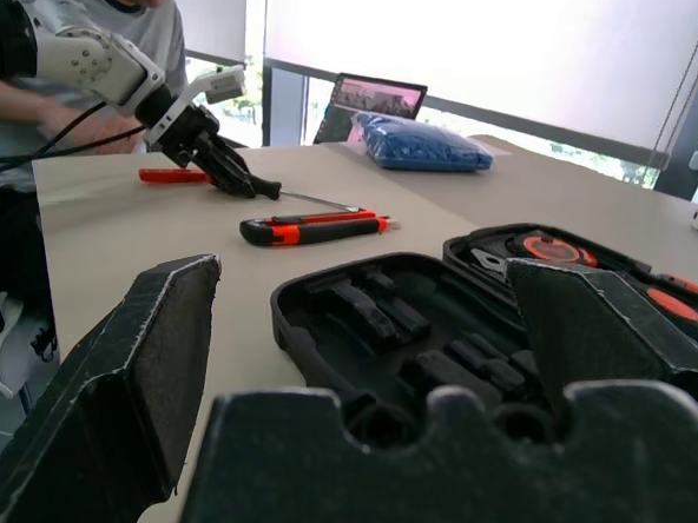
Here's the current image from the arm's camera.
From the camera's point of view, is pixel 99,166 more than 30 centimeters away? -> Yes
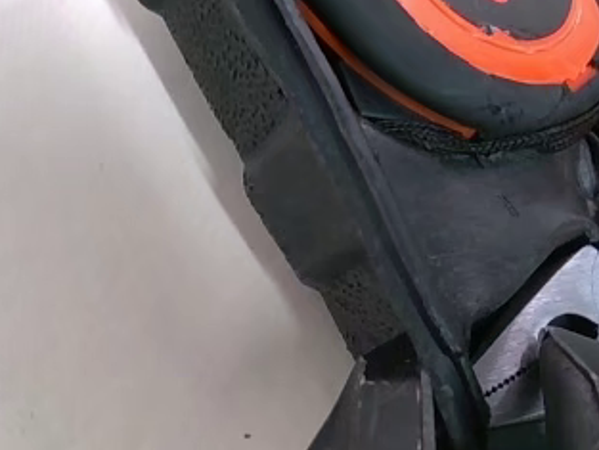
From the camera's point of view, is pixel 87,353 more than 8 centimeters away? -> Yes
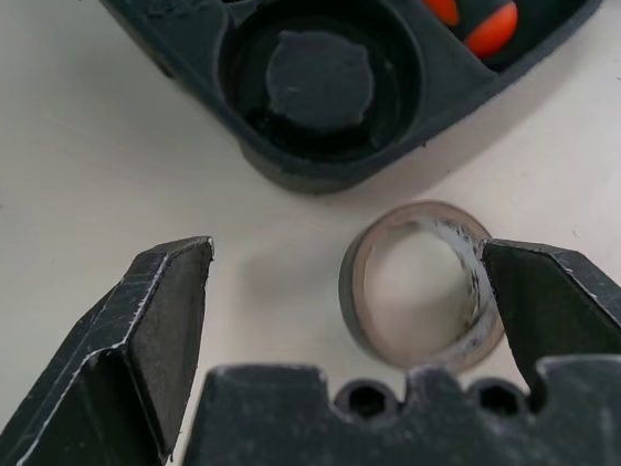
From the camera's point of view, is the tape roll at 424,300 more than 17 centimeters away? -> No
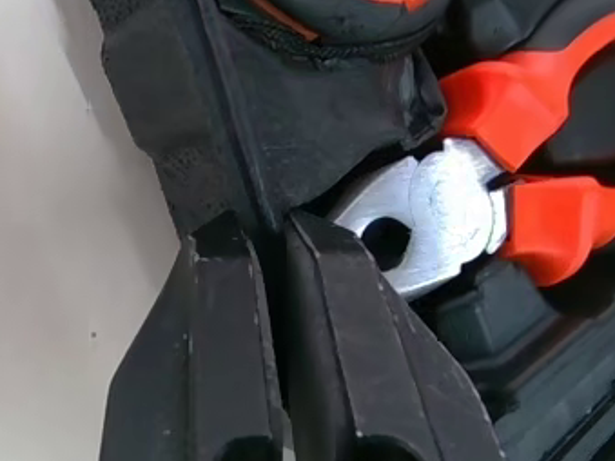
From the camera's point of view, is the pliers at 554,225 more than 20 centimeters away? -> No
